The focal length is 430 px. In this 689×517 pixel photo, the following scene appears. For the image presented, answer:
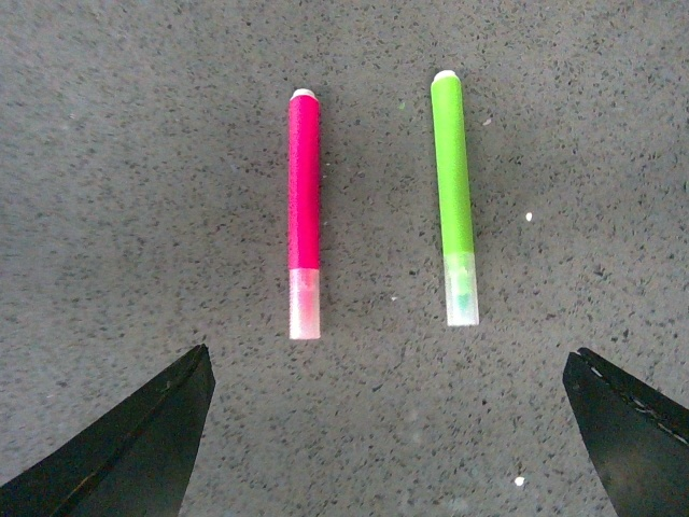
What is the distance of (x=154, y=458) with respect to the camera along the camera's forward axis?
0.077 m

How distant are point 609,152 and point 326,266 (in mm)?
157

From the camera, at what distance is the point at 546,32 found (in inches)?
9.08

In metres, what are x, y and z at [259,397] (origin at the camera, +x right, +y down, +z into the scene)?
(-0.044, 0.069, 0.219)

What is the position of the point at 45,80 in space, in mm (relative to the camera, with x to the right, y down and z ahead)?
(-182, -111, 257)

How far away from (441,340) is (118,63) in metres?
0.246

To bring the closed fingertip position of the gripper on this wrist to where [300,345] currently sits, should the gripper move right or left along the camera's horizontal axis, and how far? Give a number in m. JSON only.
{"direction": "left", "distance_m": 0.031}

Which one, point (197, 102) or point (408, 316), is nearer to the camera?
point (408, 316)

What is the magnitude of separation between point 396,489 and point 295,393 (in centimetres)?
6.8

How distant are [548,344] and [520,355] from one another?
0.015m

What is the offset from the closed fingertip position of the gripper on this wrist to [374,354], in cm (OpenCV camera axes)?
(0.7, 2.3, 11.6)

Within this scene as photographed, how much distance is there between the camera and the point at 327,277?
22.4cm

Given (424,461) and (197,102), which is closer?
(424,461)

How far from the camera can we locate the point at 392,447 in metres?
0.210

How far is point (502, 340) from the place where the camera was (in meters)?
0.211

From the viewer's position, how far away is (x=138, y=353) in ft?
0.749

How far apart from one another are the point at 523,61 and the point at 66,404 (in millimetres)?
308

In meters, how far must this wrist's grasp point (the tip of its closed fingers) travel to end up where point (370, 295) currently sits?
0.120

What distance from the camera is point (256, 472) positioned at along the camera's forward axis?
0.215 m

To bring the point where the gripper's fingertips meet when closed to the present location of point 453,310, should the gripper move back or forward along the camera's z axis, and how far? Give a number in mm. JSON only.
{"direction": "forward", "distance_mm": 108}

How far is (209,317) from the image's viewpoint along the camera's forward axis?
0.746ft

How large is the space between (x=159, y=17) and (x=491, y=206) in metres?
0.224

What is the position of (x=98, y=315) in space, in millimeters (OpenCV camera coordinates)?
(-135, 28, 233)

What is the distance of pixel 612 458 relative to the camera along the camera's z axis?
83 mm

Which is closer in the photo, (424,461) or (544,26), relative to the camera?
(424,461)
